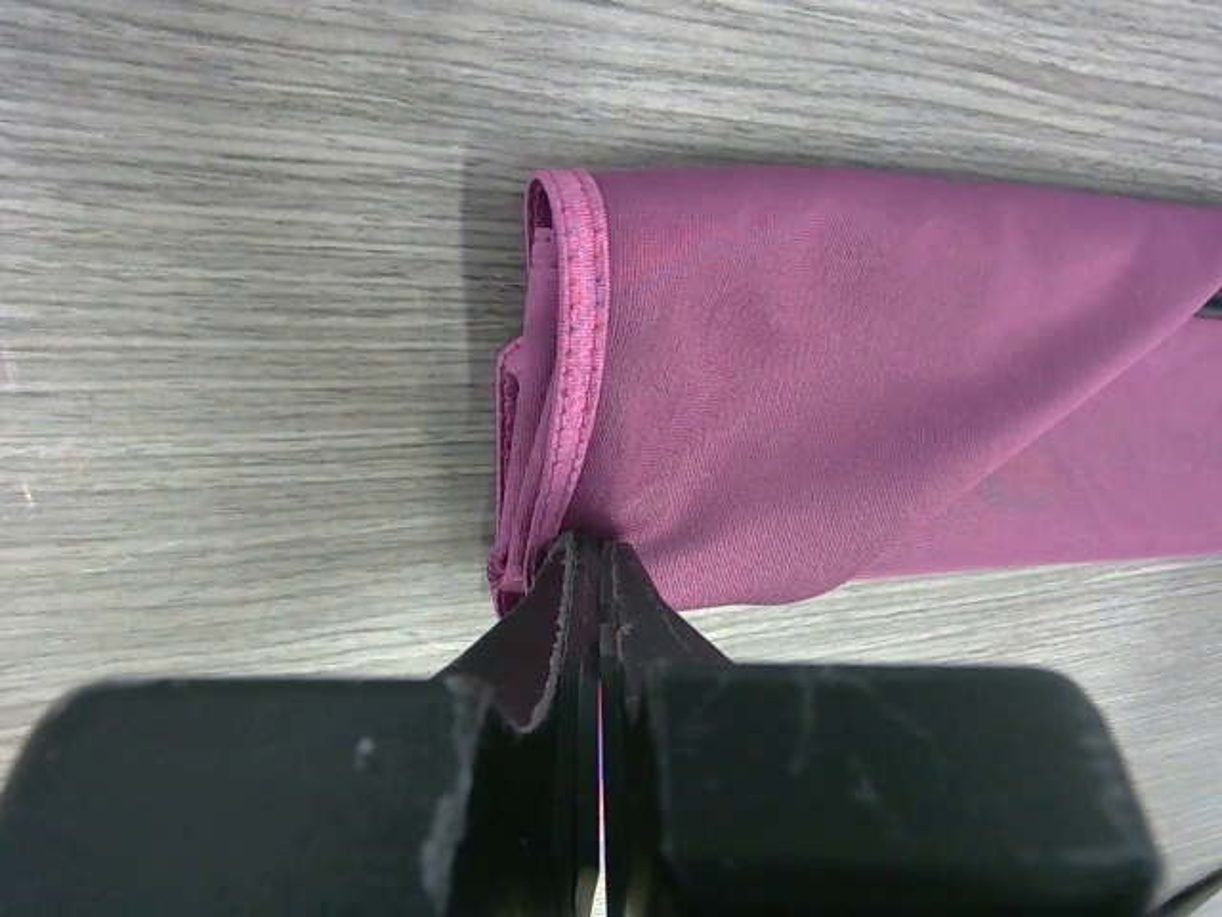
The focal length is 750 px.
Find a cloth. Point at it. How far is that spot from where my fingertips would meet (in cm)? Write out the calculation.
Where the fingertips would meet: pixel (595, 554), depth ~ 14.9 cm
Cloth: pixel (791, 381), depth ~ 14.5 cm
Forward = object depth - fingertip depth = 14.5 - 14.9 = -0.4 cm
Right of the fingertips ~ 3.8 cm
Down from the fingertips ~ -3.4 cm
Straight-line distance = sqrt(forward**2 + right**2 + down**2) = sqrt((-0.4)**2 + 3.8**2 + (-3.4)**2) = 5.1 cm
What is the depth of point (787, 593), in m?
0.17
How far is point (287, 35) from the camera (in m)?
0.11
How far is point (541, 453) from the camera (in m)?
0.13
